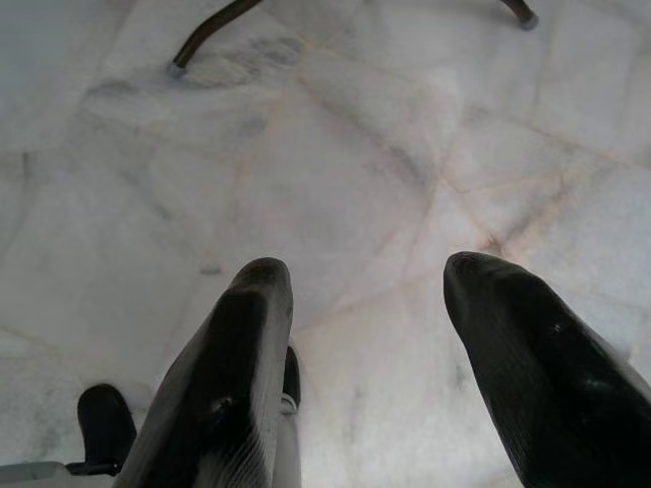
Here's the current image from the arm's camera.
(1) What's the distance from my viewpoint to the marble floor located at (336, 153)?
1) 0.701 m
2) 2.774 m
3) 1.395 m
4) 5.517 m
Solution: 1)
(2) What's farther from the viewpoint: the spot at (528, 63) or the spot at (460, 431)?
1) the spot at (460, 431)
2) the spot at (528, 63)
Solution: 2)
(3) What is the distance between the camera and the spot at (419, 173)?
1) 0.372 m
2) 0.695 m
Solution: 2)
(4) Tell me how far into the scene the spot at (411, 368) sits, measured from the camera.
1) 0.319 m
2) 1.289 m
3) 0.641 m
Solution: 3)
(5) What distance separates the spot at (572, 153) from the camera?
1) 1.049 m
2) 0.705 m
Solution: 2)
